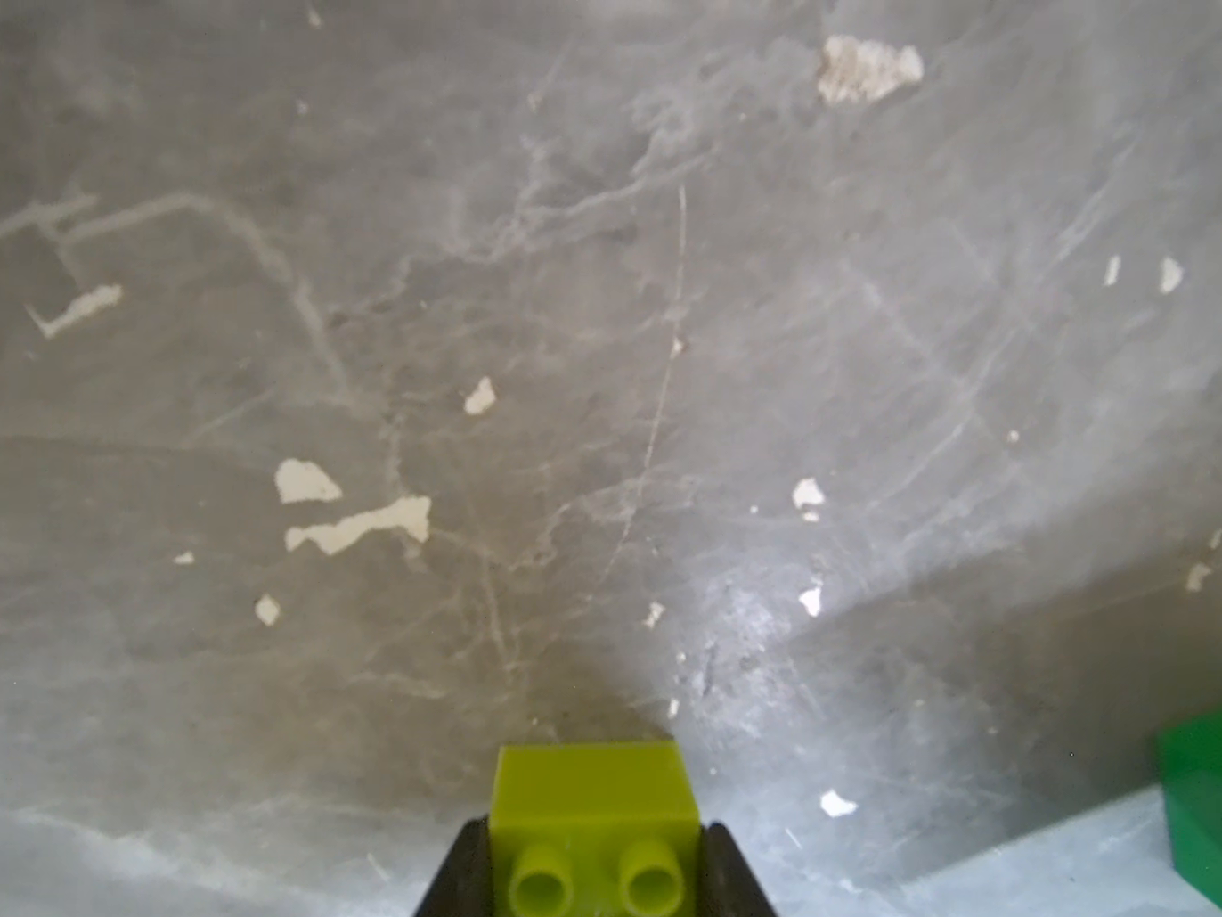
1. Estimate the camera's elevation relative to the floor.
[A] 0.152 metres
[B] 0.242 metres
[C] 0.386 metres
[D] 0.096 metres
D
